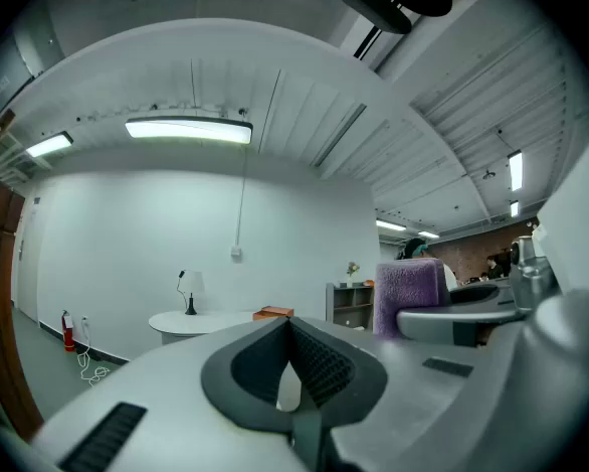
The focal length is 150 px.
### distance camera point (238, 192)
Measure in feet. Format: JSON
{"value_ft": 5.1}

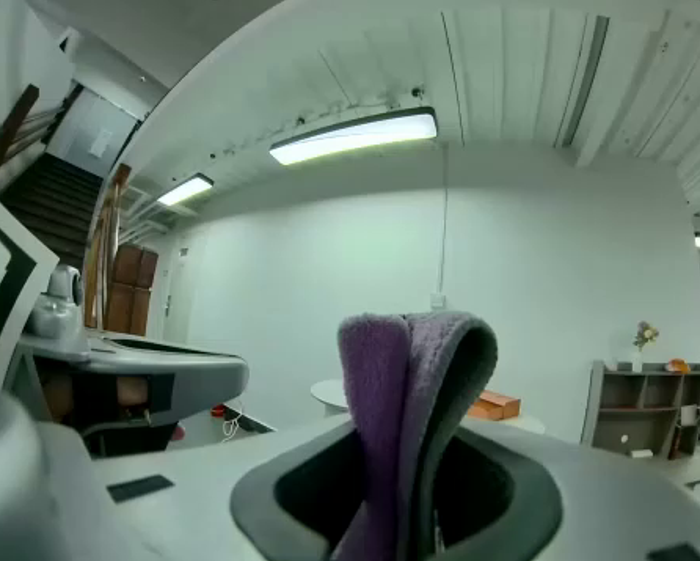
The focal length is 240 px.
### distance camera point (218, 205)
Measure in feet. Format: JSON
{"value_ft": 10.3}

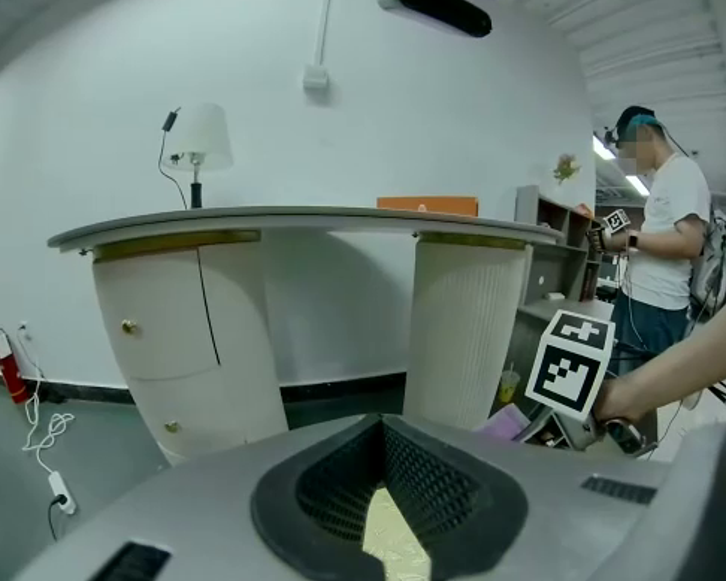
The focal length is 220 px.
### distance camera point (438, 333)
Measure in feet. Format: JSON
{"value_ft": 1.7}

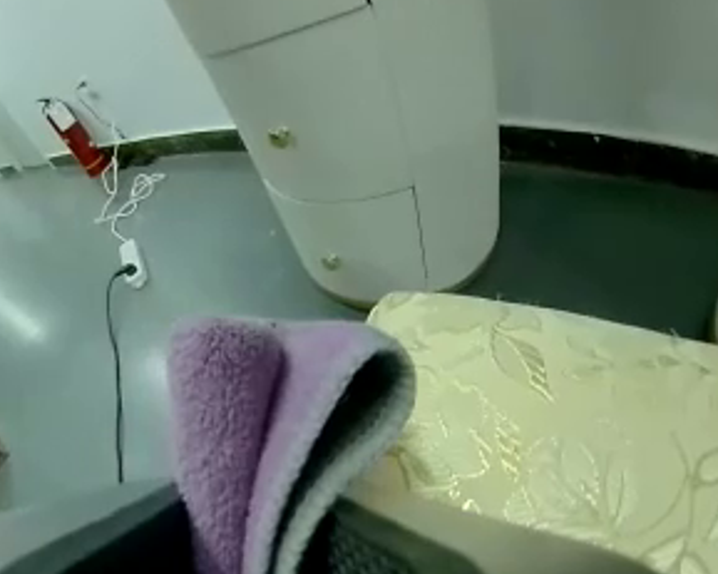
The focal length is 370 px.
### distance camera point (513, 38)
Measure in feet. Format: JSON
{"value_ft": 2.2}

